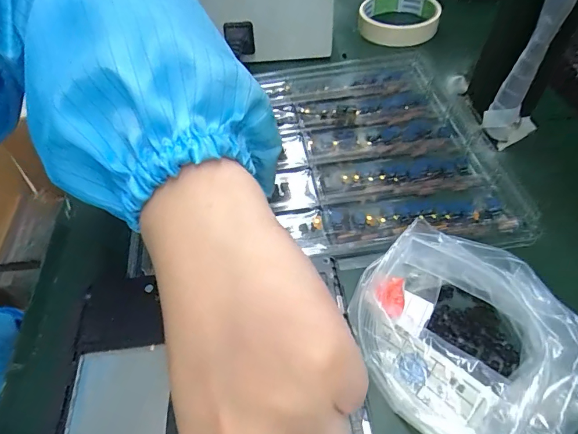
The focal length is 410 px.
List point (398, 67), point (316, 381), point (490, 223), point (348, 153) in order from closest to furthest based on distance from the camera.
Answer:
1. point (316, 381)
2. point (490, 223)
3. point (348, 153)
4. point (398, 67)

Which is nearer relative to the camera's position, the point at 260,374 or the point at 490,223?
the point at 260,374

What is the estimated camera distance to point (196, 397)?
0.126 meters

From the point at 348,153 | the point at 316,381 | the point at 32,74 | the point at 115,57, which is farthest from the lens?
the point at 348,153

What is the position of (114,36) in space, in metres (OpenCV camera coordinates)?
(-0.060, -0.062, 0.140)

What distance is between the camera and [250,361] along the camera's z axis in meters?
0.119

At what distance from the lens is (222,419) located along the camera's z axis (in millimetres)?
119

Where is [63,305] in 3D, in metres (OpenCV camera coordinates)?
(-0.140, 0.055, 0.246)

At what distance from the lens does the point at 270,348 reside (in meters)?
0.118

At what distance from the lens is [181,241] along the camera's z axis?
13.5 centimetres

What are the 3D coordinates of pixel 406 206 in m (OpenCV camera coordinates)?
(0.084, -0.007, 0.295)

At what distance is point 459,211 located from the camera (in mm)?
295

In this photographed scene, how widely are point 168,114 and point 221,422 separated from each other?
0.100 metres

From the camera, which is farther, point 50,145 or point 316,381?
point 50,145

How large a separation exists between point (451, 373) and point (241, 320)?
0.128 m

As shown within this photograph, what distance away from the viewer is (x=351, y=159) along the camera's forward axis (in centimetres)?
32.6

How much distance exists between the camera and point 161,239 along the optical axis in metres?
0.141

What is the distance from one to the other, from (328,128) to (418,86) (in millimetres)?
99

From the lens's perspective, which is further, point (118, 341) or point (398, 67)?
point (398, 67)

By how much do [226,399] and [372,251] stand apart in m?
0.168

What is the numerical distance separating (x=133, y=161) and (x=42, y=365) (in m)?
0.165

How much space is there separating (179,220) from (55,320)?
163 mm

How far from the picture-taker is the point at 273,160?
0.170 metres
